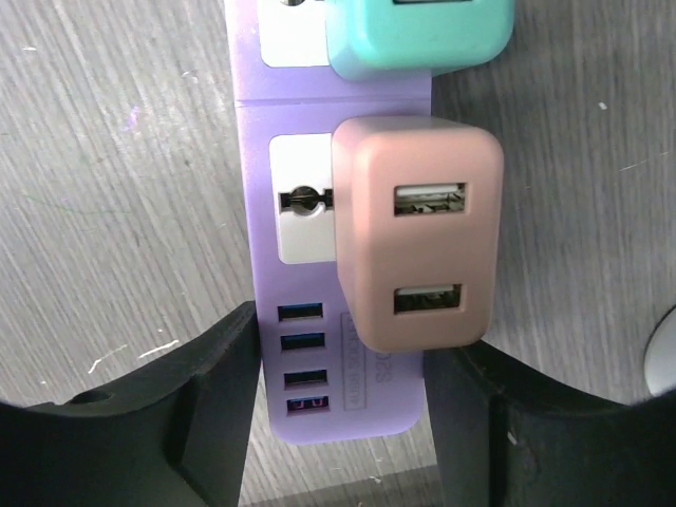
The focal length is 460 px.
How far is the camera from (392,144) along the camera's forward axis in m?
0.070

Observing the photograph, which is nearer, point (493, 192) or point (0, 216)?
point (493, 192)

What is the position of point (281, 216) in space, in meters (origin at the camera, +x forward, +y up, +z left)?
(0.117, 0.010, 0.014)

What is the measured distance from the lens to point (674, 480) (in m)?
0.036

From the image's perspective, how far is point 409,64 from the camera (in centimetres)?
6.8

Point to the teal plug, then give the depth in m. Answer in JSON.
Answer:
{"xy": [419, 31], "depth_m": 0.065}

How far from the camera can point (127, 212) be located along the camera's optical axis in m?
0.154

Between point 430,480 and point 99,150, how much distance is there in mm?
178

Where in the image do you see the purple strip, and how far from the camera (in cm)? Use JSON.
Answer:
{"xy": [377, 392], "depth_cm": 13.8}

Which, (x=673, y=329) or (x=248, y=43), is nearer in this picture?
(x=248, y=43)

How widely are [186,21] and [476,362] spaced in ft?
0.407

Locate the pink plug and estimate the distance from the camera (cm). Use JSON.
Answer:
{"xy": [417, 232], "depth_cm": 7.5}

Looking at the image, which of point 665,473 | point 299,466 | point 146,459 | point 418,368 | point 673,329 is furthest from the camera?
point 299,466

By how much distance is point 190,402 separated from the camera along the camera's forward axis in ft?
0.267

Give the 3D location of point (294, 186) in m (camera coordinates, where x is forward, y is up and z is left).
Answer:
(0.115, 0.017, 0.011)

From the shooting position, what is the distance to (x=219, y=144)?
0.147 m

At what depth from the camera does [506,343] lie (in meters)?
0.169

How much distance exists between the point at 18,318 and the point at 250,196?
115mm

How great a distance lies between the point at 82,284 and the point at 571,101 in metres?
0.175

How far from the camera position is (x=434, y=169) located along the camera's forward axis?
0.072 meters
